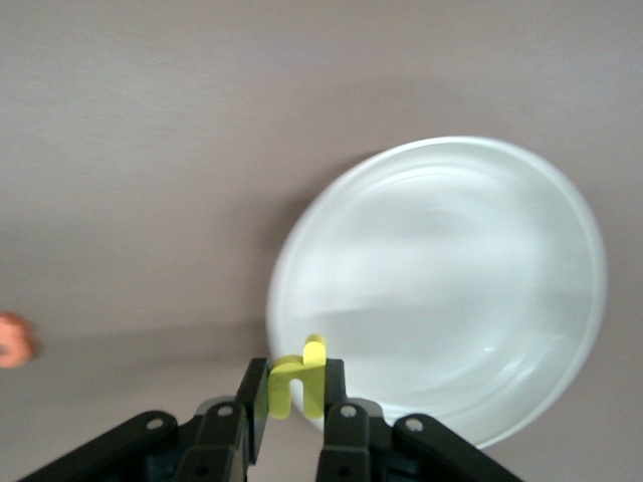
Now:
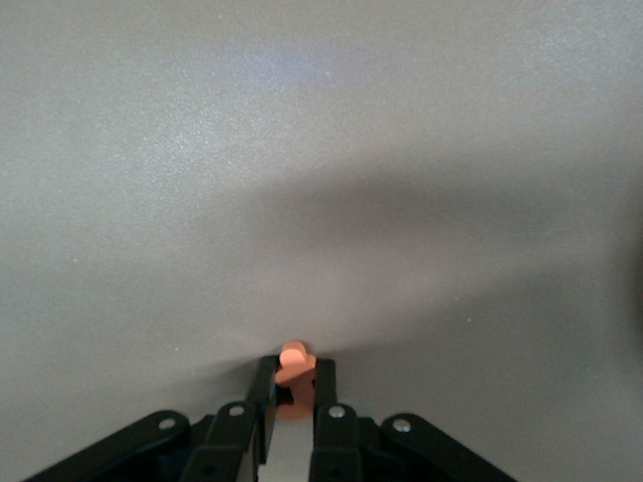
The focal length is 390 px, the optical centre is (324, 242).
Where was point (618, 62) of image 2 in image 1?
[235, 166]
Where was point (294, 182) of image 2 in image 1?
[14, 202]
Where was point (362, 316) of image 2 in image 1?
[59, 299]
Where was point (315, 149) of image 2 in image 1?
[31, 183]
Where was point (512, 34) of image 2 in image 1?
[170, 136]
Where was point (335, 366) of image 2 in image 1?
on the gripper
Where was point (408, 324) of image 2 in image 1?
[92, 309]
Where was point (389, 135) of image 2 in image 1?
[84, 183]
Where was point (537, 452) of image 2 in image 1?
[178, 404]
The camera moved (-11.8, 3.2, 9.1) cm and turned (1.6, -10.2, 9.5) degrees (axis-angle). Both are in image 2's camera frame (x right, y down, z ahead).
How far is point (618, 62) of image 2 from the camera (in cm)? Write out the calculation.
In image 1: (235, 166)
Lens distortion: small
Without the rotation = (235, 166) rotated by (-1.6, 10.2, -9.5) degrees = (296, 189)
Shift in x = 296 − 618 = -322 px
Pixels from centre = 296 − 324 = -28 px
Depth = (focal length × move right − pixels from centre × move ahead) ÷ shift = (390 × (-11.8) − (-28) × 9.1) ÷ (-322) = (-4602 − (-254.8)) ÷ (-322) = -4347.2 ÷ (-322) = 13.5 cm
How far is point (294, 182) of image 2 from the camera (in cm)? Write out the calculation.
In image 1: (14, 202)
Lens distortion: small
Without the rotation = (14, 202) rotated by (-1.6, 10.2, -9.5) degrees = (113, 257)
Shift in x = 113 − 294 = -181 px
Pixels from centre = 113 − 324 = -211 px
Depth = (focal length × move right − pixels from centre × move ahead) ÷ shift = (390 × (-11.8) − (-211) × 9.1) ÷ (-181) = (-4602 − (-1920.1)) ÷ (-181) = -2681.9 ÷ (-181) = 14.8 cm
